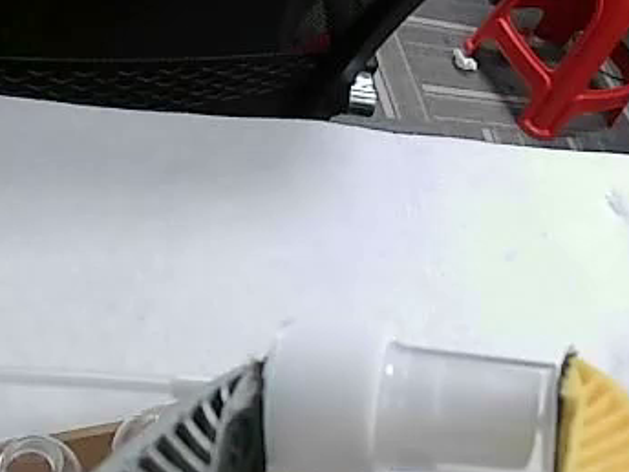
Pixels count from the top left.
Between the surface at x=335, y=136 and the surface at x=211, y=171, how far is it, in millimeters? Close to 98 mm.
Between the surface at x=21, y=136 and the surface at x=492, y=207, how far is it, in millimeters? Close to 308 mm.
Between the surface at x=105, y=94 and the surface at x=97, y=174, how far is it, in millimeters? Close to 106 mm.
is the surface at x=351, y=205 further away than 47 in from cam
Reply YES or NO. NO.
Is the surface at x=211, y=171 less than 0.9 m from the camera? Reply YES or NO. YES.
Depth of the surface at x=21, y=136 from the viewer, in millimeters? The depth is 477 mm.
